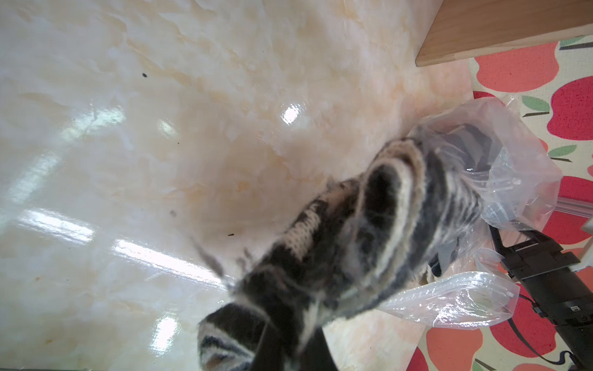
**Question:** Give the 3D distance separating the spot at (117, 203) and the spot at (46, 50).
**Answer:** roughly 11 cm

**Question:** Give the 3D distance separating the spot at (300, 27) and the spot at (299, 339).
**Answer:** roughly 26 cm

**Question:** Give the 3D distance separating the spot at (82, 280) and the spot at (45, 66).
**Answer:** roughly 15 cm

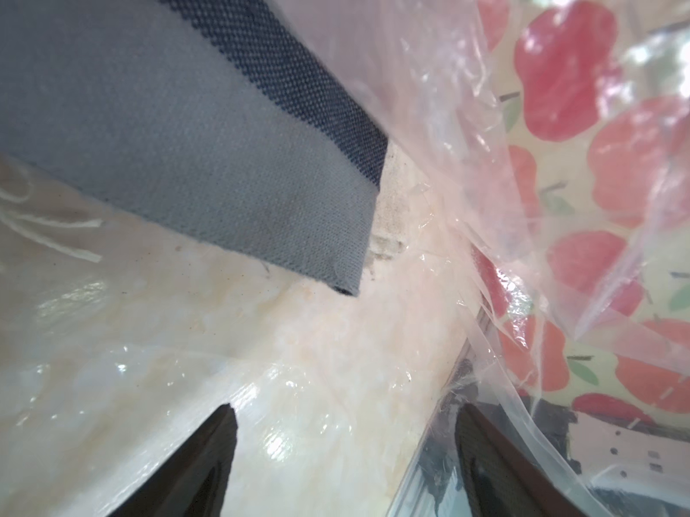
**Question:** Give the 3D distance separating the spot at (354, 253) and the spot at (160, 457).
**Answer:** roughly 15 cm

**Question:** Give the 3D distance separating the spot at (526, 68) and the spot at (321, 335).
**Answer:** roughly 53 cm

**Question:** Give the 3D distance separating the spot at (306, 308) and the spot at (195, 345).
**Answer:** roughly 9 cm

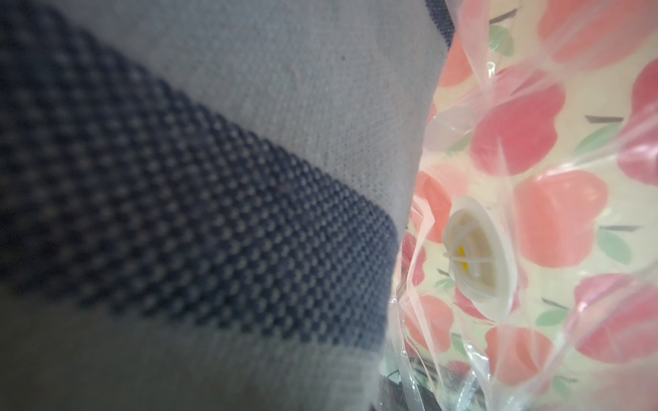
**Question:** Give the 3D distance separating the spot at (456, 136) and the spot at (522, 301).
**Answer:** roughly 37 cm

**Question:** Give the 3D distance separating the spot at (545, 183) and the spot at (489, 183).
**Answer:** roughly 9 cm

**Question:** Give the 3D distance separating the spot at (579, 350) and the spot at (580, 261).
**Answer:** roughly 19 cm

